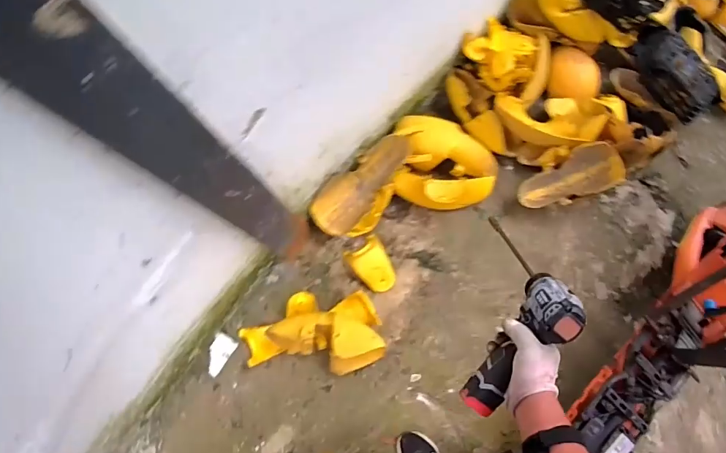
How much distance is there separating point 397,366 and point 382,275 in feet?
0.878

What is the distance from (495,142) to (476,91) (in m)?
0.180

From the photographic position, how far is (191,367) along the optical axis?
1277 millimetres

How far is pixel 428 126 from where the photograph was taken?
1.296m

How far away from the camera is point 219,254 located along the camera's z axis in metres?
1.029

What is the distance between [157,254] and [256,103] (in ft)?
1.148

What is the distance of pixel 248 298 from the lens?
134.5 cm

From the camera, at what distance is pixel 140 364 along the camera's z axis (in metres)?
1.055

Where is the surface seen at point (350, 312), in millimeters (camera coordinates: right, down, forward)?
(-38, 248, 1282)

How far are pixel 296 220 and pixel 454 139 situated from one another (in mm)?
511

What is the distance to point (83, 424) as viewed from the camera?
0.943m

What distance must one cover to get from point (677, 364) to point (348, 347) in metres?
0.888

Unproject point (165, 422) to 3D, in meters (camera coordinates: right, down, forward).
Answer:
(-0.669, 0.620, 1.283)

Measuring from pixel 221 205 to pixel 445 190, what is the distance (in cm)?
65.6

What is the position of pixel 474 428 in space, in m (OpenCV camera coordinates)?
(0.327, 0.587, 1.193)

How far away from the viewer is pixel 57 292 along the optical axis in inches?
24.60

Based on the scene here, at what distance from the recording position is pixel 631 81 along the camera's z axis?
48.67 inches

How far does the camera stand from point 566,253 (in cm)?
125.6
